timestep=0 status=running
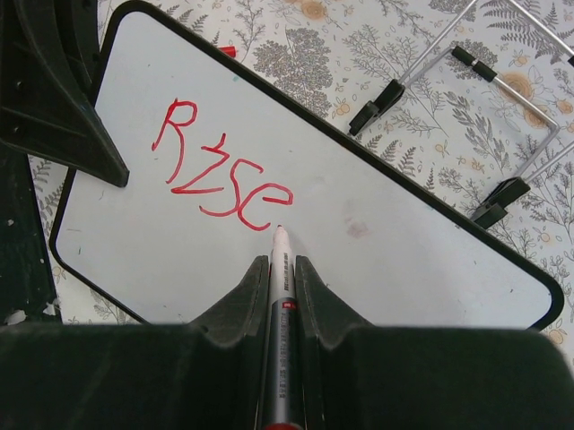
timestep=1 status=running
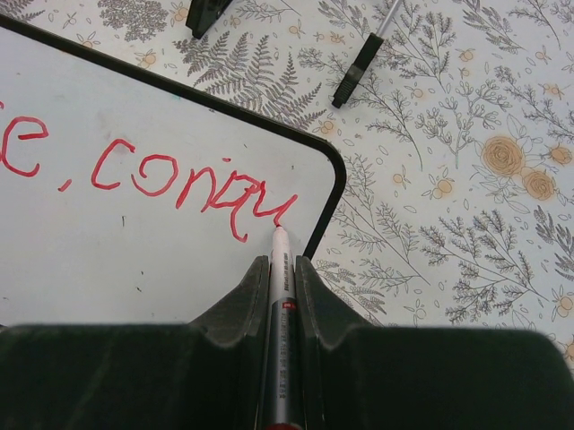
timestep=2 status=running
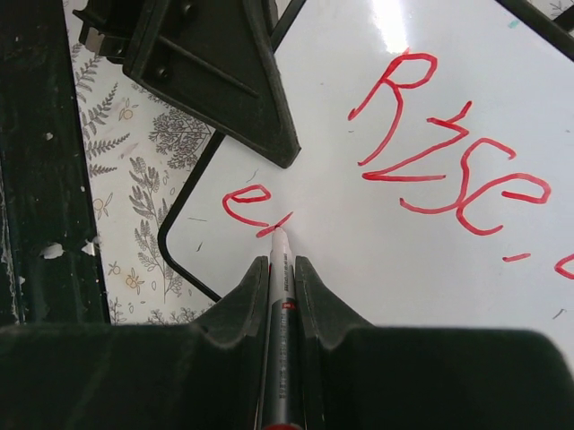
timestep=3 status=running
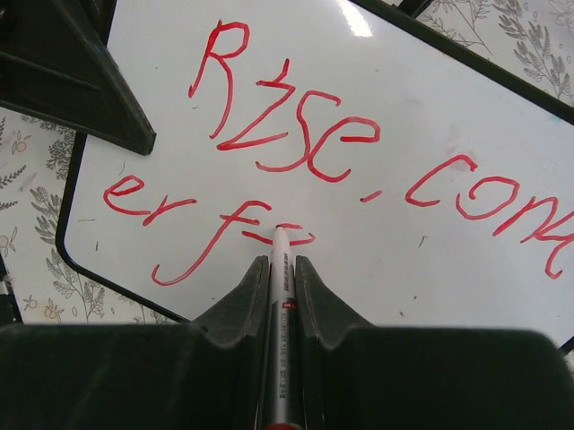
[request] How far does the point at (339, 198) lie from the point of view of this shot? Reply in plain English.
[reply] 6.6 inches.
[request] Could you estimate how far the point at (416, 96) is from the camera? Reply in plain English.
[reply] Maybe 6.0 inches.
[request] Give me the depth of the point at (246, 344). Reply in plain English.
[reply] Around 2.6 inches.
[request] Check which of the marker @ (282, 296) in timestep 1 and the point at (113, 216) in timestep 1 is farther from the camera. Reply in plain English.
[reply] Probably the point at (113, 216) in timestep 1.
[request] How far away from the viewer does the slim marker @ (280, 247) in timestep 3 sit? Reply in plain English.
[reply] It's 6.0 inches away.
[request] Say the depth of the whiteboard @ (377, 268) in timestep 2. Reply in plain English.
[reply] 7.1 inches.
